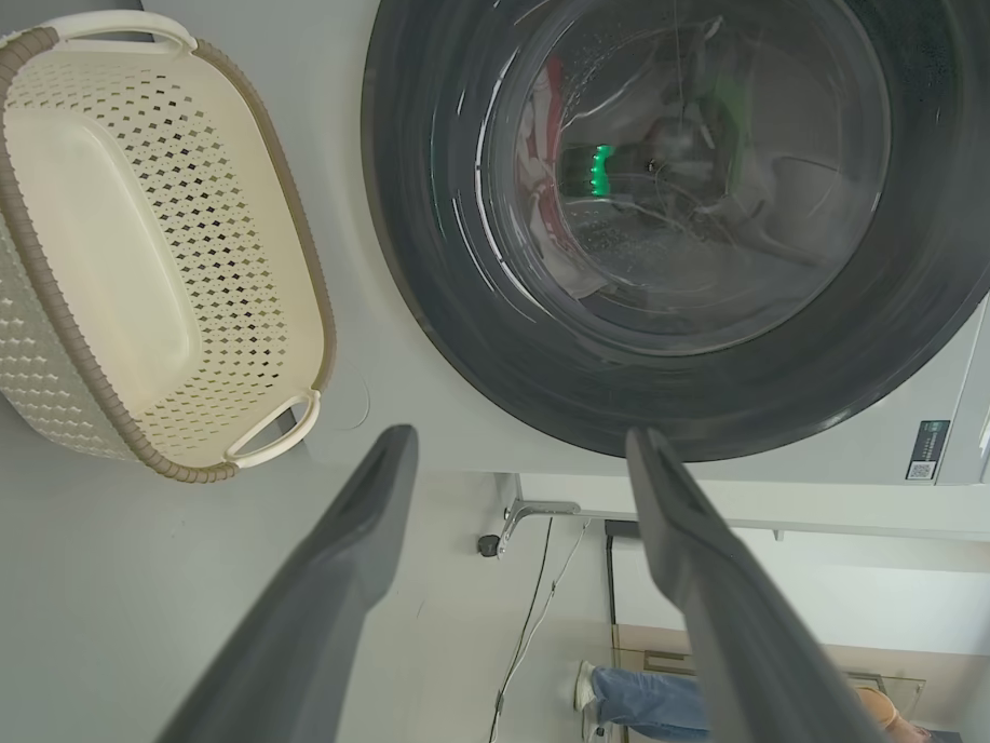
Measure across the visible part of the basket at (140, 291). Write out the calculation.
Physical span ≈ 29.0 cm
Endpoints: (20, 32), (227, 476)
Apparent span = sqrt((227 - 20)^2 + (476 - 32)^2) = 490 px
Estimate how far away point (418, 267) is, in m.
0.444
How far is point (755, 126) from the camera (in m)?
0.420
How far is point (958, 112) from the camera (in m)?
0.328
